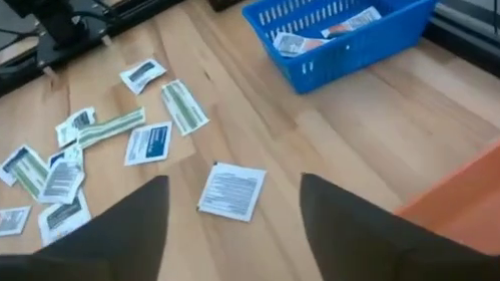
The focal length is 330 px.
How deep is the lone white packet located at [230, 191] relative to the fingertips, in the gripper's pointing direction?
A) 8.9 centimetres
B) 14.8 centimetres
B
